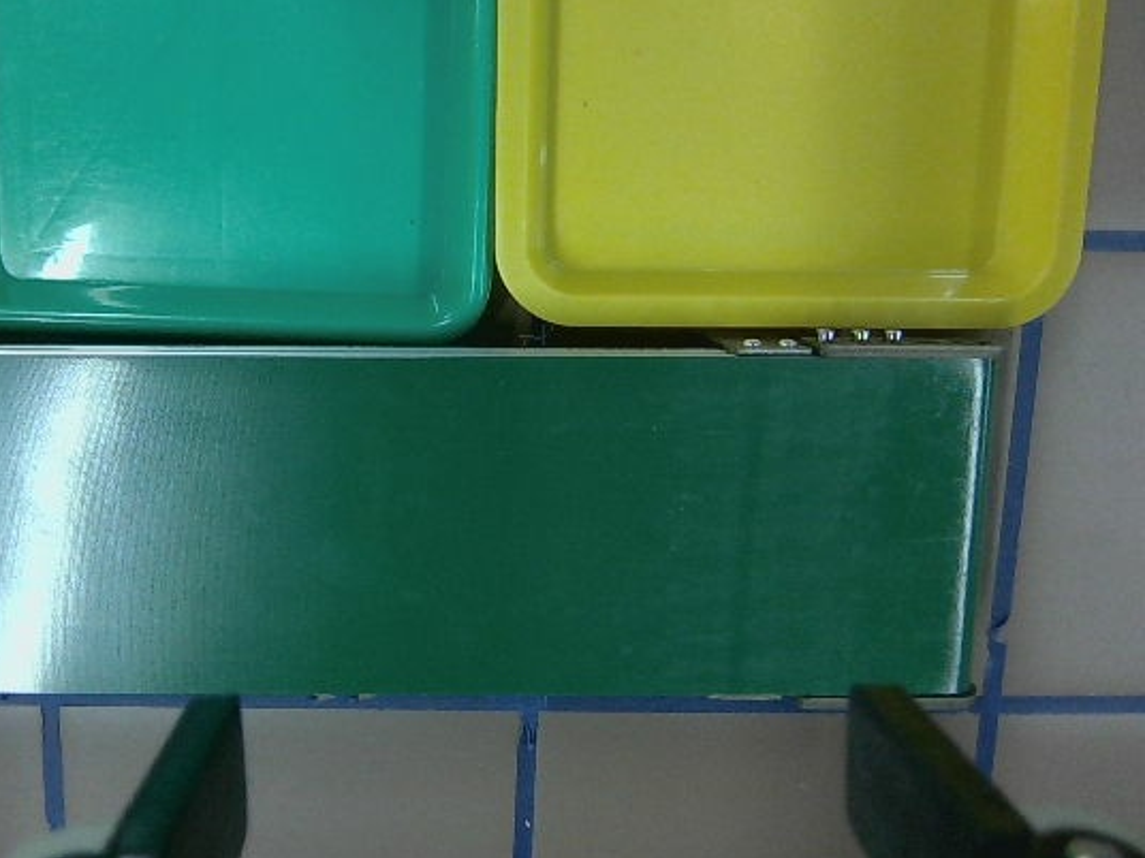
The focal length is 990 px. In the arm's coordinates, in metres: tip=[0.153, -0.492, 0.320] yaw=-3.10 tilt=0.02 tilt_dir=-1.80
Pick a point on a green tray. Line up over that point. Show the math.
Green tray: at (212, 54)
Spot straight below the gripper: (492, 438)
Error right in the image: about -0.122 m
Error up in the image: about 0.170 m
Image right, in the arm's axes = (cos(yaw), sin(yaw)) = (cos(-3.10), sin(-3.10)) = (-0.999, -0.042)
Image up, in the arm's axes = (-sin(yaw), cos(yaw)) = (0.042, -0.999)
Move = error right * image right + error up * image up = -0.122 * (-0.999, -0.042) + 0.170 * (0.042, -0.999) = (0.129, -0.165) m
New position = tip + move = (0.153, -0.492) + (0.129, -0.165) = (0.282, -0.657) m
Distance to move = sqrt(0.129^2 + (-0.165)^2) = 0.209 m
Lined up to begin with (within 0.02 m)? 0.209 >= 0.02, so no
